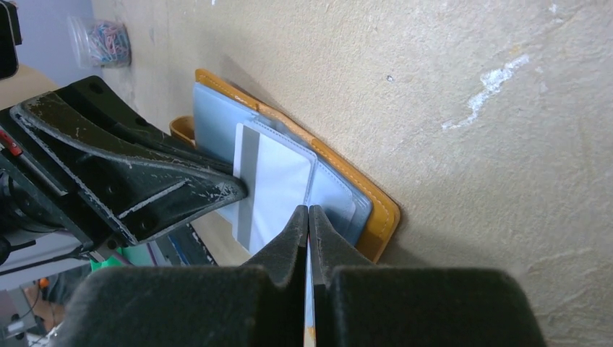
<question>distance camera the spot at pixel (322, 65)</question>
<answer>I'd estimate 5.5 inches.</answer>
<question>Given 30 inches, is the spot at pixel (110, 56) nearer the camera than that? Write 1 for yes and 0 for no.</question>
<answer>1</answer>
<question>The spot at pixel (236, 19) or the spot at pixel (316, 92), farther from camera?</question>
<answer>The spot at pixel (236, 19) is deeper.</answer>
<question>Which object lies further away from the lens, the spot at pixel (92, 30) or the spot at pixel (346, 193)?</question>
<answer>Probably the spot at pixel (92, 30).</answer>
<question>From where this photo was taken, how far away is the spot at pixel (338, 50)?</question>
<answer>It's 5.2 inches away.</answer>
